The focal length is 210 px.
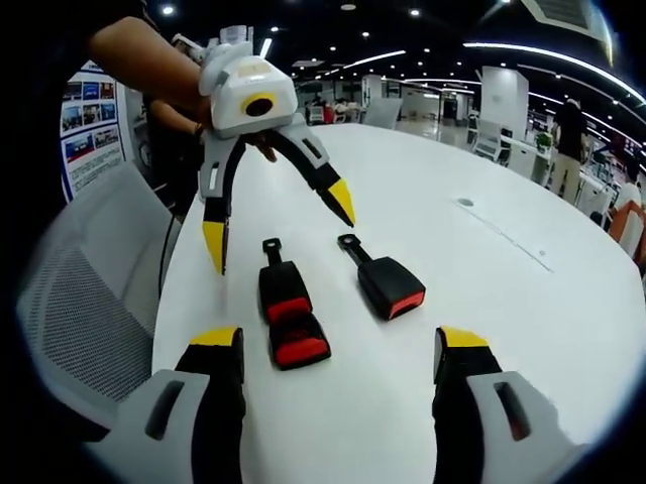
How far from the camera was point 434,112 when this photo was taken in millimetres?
4882

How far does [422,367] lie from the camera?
0.15 metres

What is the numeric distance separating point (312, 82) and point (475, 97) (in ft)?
15.42

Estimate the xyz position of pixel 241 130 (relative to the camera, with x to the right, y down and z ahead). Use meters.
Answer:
(-0.077, -0.094, 0.158)

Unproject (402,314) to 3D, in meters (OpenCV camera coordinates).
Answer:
(0.075, 0.079, 0.205)

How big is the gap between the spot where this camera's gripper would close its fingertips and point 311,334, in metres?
0.05

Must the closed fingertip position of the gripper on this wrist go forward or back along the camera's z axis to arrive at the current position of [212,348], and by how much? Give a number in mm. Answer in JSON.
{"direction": "back", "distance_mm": 21}

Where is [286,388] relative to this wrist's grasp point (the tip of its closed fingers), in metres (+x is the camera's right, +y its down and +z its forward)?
(-0.042, 0.067, 0.021)

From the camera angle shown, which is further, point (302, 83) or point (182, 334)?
point (302, 83)

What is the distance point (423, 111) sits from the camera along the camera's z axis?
5014 millimetres

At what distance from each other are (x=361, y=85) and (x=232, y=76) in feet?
22.54

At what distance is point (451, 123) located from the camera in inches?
178.69

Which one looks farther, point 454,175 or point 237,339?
point 454,175

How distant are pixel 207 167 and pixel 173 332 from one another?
0.19 metres

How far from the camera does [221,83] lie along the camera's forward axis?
4.82 inches

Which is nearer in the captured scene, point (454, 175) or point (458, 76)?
point (454, 175)

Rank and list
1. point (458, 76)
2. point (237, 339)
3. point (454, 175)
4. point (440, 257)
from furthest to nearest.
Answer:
1. point (458, 76)
2. point (454, 175)
3. point (440, 257)
4. point (237, 339)

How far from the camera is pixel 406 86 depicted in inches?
196.01

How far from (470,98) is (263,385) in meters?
6.64

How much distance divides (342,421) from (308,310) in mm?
113

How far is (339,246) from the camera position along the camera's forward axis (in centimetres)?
30.8

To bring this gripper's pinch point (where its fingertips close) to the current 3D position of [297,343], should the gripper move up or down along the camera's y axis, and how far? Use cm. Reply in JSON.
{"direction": "down", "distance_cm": 2.3}

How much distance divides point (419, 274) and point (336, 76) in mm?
6981

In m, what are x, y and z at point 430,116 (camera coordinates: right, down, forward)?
(2.908, -3.542, 4.993)

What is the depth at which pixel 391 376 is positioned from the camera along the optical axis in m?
0.15

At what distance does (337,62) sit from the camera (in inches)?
181.24

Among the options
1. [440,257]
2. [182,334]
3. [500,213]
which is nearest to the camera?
[182,334]
